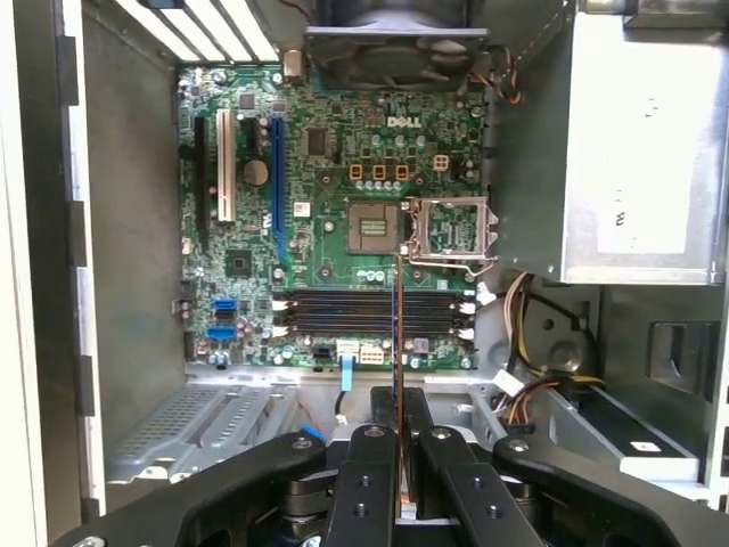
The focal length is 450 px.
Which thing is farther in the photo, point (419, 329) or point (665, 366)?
point (419, 329)

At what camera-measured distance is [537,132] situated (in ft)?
0.86

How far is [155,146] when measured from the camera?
33.2 cm

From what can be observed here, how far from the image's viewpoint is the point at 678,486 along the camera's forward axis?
0.23 m

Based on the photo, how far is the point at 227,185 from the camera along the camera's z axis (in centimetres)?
35.3

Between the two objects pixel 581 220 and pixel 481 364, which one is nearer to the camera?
pixel 581 220

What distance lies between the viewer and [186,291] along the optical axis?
371mm

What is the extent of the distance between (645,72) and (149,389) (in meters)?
0.36

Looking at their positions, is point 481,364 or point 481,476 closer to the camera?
point 481,476

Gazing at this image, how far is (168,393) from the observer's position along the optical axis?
0.36 metres

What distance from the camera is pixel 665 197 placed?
0.22 meters

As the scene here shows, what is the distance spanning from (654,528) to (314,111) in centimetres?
34.4

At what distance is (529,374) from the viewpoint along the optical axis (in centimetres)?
37.6

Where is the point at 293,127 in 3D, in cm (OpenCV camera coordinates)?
(-5.8, -12.1, 35.9)

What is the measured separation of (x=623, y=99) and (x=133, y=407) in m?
0.35

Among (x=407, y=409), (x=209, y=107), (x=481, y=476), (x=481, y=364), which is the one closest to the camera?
(x=481, y=476)

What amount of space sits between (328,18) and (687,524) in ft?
0.77

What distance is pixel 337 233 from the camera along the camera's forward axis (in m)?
0.37

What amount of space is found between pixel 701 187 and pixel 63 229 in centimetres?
31.3

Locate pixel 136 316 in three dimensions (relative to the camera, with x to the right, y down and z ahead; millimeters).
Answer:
(-158, 26, 308)

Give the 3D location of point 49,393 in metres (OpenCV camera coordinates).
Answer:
(-0.158, 0.057, 0.222)

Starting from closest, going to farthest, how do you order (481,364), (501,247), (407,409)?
(407,409) < (501,247) < (481,364)

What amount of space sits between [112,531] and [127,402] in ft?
0.83
